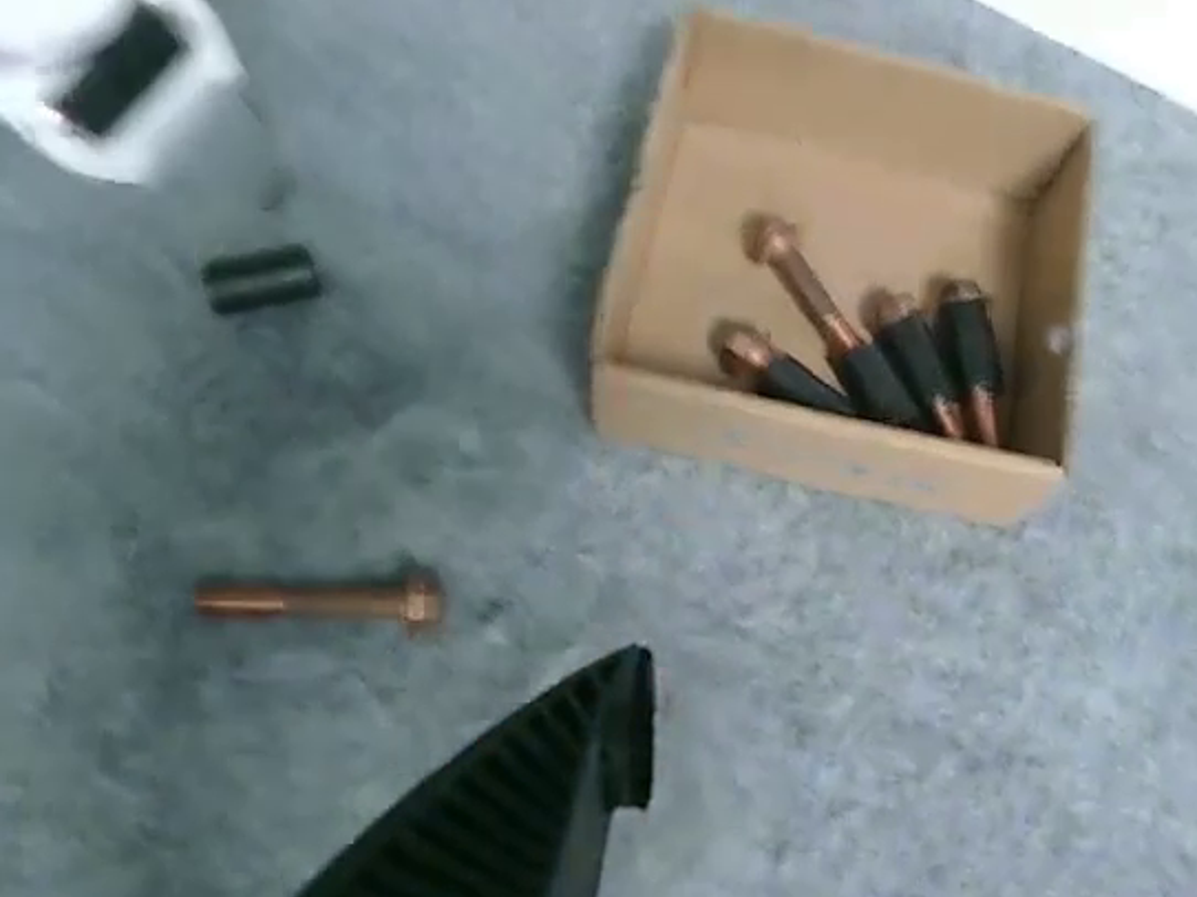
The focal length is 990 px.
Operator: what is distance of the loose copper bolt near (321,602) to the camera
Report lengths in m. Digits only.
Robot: 0.306
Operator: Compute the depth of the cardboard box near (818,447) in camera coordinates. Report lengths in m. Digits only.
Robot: 0.317
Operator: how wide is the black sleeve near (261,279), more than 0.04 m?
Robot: No
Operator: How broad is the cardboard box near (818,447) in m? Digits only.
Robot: 0.158
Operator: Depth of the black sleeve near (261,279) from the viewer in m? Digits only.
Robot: 0.335
